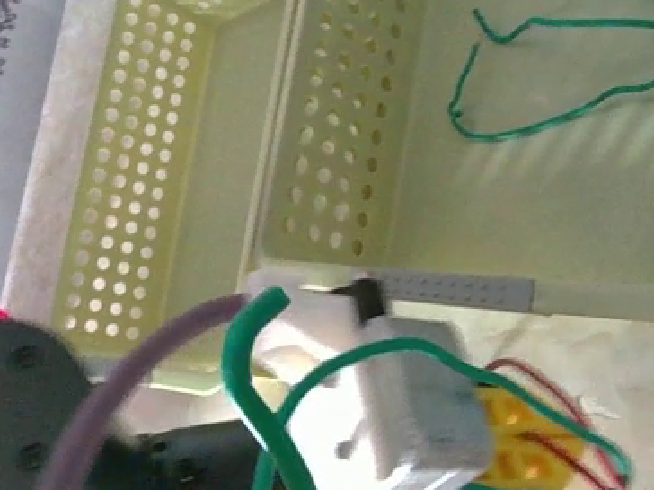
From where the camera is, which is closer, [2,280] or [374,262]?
[374,262]

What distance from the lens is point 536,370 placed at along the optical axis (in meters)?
0.302

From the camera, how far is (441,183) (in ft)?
1.185

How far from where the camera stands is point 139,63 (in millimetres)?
520

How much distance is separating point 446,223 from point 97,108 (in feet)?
0.901

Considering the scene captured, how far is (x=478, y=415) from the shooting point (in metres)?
0.176

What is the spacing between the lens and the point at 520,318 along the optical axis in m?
0.316

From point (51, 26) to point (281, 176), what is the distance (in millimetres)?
680

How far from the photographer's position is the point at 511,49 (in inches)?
13.80

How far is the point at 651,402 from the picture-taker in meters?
0.268

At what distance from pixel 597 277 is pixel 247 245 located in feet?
0.495

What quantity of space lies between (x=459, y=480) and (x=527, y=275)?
0.159 metres

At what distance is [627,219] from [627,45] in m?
0.078

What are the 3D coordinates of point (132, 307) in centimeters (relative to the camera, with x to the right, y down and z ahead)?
(-14.0, 4.5, 49.9)

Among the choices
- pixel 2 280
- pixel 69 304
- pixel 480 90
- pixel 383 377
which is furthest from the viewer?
pixel 2 280

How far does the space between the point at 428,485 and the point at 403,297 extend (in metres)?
0.095

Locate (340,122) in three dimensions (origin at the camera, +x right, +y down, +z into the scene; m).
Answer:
(0.006, -0.060, 0.354)

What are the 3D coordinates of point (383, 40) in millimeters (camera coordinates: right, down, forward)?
(29, -107, 374)

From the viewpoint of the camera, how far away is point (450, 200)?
0.355 meters

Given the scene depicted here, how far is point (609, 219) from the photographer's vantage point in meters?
0.295

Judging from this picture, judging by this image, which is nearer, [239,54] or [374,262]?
[374,262]

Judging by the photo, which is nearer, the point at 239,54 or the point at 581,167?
the point at 581,167

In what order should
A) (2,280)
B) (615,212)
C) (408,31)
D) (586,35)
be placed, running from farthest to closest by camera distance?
(2,280)
(408,31)
(586,35)
(615,212)
